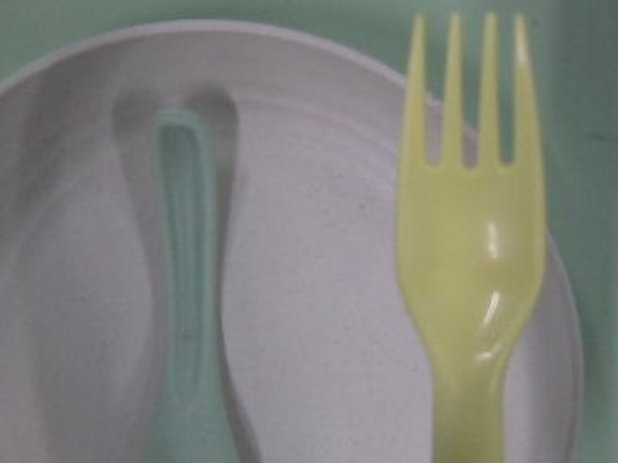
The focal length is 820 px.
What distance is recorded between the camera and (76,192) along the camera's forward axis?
24.9cm

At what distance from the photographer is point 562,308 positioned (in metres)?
0.240

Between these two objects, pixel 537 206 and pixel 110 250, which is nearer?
pixel 537 206

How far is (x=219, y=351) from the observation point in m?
0.253

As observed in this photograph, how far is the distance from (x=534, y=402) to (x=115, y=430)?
5.12 inches

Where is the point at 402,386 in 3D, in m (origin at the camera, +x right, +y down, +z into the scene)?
(0.029, 0.048, 0.250)

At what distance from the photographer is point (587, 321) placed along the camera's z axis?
246 mm

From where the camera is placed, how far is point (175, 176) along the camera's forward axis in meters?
0.239

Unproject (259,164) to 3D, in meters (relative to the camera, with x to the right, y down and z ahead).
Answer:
(-0.014, -0.019, 0.244)

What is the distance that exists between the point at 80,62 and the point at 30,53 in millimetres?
35

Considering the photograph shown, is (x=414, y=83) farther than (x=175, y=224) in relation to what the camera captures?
No

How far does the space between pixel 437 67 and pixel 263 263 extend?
77 mm

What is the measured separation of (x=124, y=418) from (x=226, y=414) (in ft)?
0.102

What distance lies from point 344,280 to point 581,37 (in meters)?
0.101

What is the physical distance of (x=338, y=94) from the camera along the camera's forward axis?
9.02 inches

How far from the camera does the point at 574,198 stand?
0.796 ft

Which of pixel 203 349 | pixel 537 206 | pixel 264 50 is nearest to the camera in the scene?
pixel 537 206

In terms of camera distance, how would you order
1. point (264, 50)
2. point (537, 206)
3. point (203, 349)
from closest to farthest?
point (537, 206), point (264, 50), point (203, 349)

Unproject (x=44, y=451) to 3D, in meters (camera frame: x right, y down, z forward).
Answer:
(-0.080, 0.068, 0.259)

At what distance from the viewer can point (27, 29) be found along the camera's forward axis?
0.824ft

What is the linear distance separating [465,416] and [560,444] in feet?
0.377

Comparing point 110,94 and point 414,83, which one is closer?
point 414,83

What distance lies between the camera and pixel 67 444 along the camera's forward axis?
0.259m
